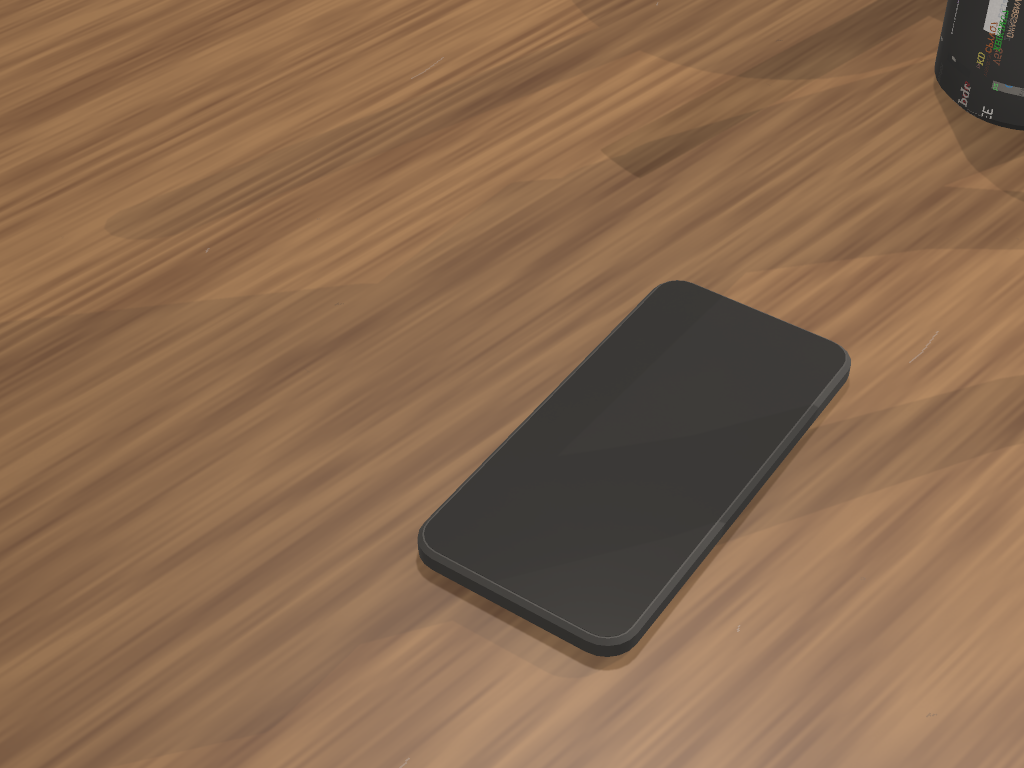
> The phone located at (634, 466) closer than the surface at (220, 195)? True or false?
True
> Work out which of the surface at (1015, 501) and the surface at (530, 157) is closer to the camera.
The surface at (1015, 501)
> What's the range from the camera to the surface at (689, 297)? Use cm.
Approx. 59.2 centimetres
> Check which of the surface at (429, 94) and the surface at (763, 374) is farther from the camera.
The surface at (429, 94)
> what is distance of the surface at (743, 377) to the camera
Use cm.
Approx. 56.2 centimetres
